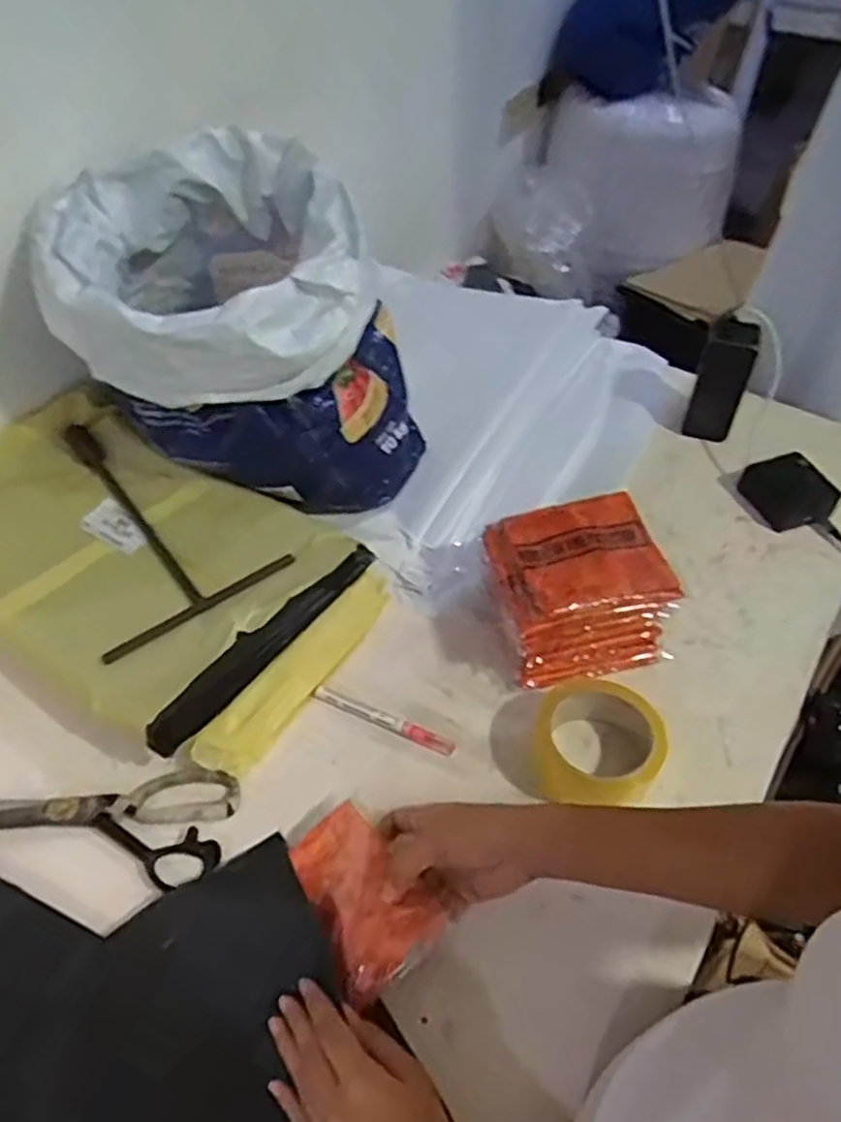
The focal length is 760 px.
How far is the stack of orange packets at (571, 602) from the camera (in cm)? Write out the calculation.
Edge pixels: (501, 612), (673, 569)
Real size parallel to the image plane ≈ 15.9 cm
Size in the image = √((673 - 501)² + (612 - 569)²) = 177 px
Distance from the camera = focal length × real size / size in the image = 760 × 15.9 / 177 = 68.3 cm
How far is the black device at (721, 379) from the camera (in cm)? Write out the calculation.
Edge pixels: (741, 320), (701, 440)
Real size parallel to the image plane ≈ 14.3 cm
Size in the image = √((741 - 701)² + (440 - 320)²) = 126 px
Distance from the camera = focal length × real size / size in the image = 760 × 14.3 / 126 = 86.3 cm
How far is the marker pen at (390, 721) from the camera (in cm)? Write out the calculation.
Edge pixels: (316, 688), (453, 751)
Real size parallel to the image plane ≈ 13.0 cm
Size in the image = √((453 - 316)² + (751 - 688)²) = 151 px
Distance from the camera = focal length × real size / size in the image = 760 × 13.0 / 151 = 65.4 cm
